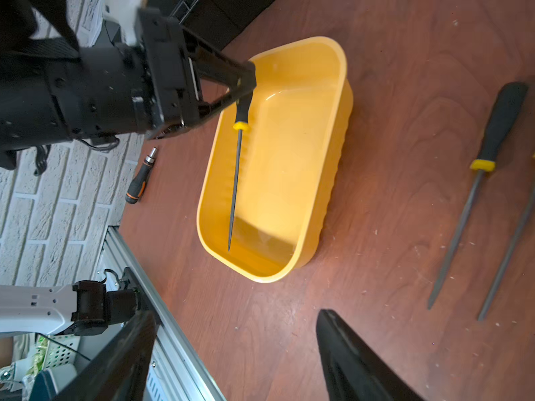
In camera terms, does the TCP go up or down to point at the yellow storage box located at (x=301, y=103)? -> up
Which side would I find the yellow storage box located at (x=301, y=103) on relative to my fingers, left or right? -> right
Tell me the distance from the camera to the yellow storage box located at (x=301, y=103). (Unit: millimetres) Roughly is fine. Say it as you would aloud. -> two hundred ninety-six millimetres
